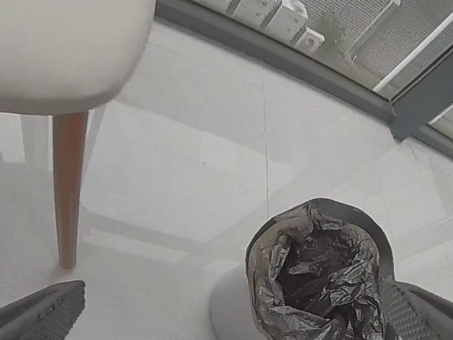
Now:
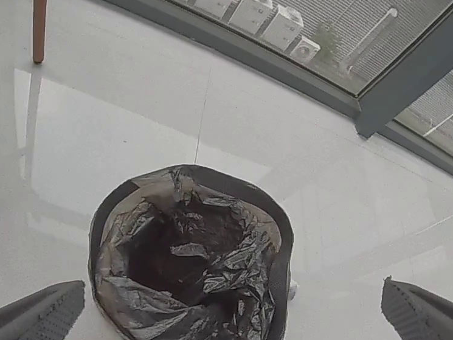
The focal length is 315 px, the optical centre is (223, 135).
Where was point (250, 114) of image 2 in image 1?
[302, 125]
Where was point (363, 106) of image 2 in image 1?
[396, 110]
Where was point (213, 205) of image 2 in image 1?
[328, 230]
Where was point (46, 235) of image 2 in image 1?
[148, 263]
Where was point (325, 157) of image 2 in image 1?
[367, 162]
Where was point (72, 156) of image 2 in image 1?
[158, 181]
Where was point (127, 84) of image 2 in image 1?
[193, 103]
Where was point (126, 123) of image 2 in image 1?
[200, 144]
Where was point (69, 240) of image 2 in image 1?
[169, 265]
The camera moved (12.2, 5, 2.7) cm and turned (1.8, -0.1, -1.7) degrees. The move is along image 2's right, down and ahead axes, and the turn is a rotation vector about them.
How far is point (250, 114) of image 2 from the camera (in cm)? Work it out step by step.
Same point in image 1: (302, 125)
Lens distortion: small
With the camera's turn undone = (302, 125) rotated by (-1.8, 0.1, 1.7) degrees = (303, 137)
Parallax in x = 303 − 250 = 53 px
Pixels from centre = 303 − 223 = 80 px
Depth = (focal length × move right − pixels from centre × move ahead) ÷ parallax = (315 × 12.2 − 80 × 2.7) ÷ 53 = (3843 − 216) ÷ 53 = 3627 ÷ 53 = 68.4 cm
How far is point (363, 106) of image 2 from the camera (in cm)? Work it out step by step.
Same point in image 1: (396, 110)
Lens distortion: too large to triangulate
Depth by eye ≈ 88.1 cm
